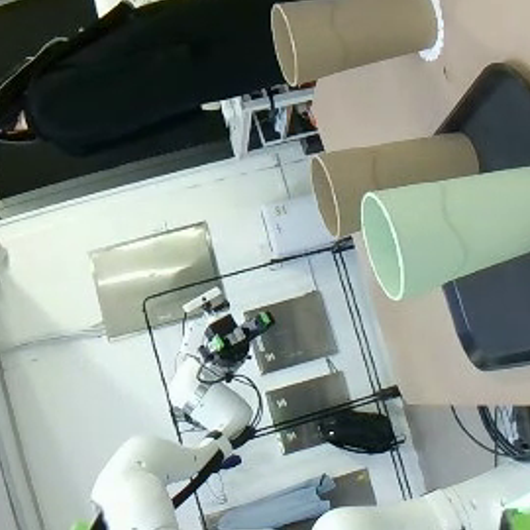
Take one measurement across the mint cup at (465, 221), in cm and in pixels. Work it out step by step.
Physical span ~ 7.0 cm
Opposite edges: (455, 179), (478, 268)
Span in the image = sqrt((478 - 455)**2 + (268 - 179)**2) = 92 px
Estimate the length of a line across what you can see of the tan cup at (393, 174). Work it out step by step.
Physical span ~ 16.8 cm
Opposite edges: (316, 200), (472, 148)
Span in the image = sqrt((472 - 316)**2 + (200 - 148)**2) = 164 px
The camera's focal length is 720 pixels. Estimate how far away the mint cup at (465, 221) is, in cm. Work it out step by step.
Distance = focal length * physical span / span in the image = 720 * 7.0 / 92 = 54.8 cm
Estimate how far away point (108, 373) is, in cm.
424.9
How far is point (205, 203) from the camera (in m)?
4.51
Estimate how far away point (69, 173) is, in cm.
447.8
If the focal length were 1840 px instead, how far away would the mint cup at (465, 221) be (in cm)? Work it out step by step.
Distance = focal length * physical span / span in the image = 1840 * 7.0 / 92 = 140.0 cm
